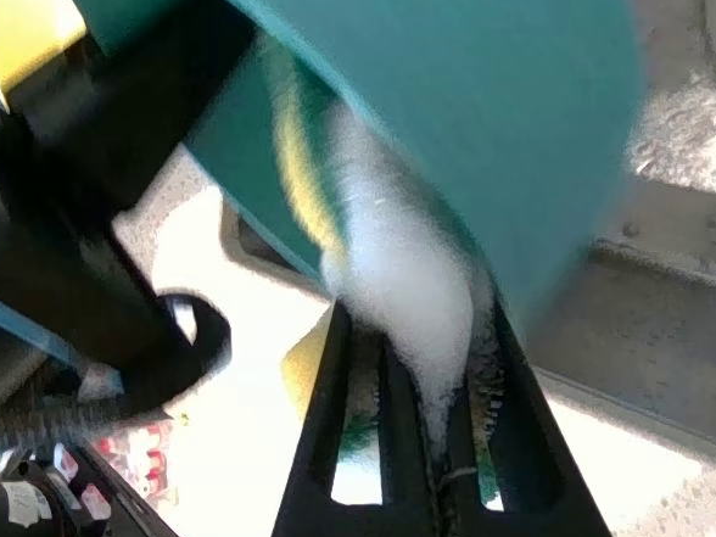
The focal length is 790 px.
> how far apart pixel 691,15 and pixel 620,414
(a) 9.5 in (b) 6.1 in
a
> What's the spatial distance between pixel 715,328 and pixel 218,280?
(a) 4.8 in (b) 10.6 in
b
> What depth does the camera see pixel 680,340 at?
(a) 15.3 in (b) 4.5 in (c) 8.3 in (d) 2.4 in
a
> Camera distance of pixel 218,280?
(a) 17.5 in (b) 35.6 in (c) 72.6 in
a
